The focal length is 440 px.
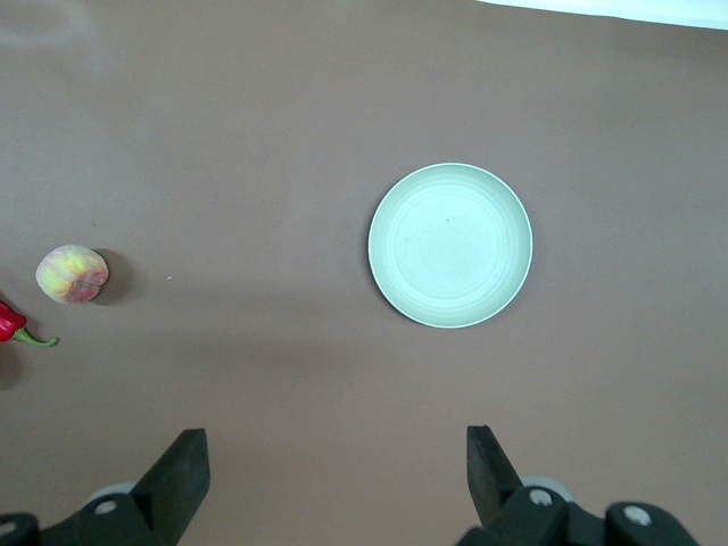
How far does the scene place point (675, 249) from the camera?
24.57 inches

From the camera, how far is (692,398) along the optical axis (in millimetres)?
637

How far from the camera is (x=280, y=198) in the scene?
61.6cm

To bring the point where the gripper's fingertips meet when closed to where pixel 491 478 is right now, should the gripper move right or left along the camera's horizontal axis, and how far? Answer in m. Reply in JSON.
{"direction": "right", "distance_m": 0.044}

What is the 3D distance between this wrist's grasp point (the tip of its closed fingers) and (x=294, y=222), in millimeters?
482

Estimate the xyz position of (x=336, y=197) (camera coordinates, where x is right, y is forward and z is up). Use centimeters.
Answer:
(-4.3, 61.6, 10.8)

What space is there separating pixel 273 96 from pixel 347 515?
0.611 m

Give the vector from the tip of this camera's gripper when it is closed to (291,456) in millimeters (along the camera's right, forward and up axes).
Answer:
(-98, 473, -204)

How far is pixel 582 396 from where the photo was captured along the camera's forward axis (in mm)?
635

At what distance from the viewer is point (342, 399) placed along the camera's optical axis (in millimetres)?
633

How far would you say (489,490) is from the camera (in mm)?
120

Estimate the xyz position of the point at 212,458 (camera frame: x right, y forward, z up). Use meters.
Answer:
(-0.225, 0.636, -0.268)

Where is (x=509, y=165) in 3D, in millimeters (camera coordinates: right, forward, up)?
(199, 616, 153)

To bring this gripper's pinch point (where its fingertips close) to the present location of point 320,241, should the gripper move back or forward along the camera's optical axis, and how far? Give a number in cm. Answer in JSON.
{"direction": "forward", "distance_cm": 45.6}

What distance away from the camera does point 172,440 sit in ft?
2.079

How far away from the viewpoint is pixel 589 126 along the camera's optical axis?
0.614 metres

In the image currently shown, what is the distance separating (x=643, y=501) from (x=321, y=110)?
736 mm

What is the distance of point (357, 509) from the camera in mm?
642

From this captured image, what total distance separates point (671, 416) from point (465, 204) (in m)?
0.436

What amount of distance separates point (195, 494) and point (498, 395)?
0.564 meters

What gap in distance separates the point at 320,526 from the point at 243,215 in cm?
46.5

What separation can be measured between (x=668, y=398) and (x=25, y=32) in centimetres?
104.3
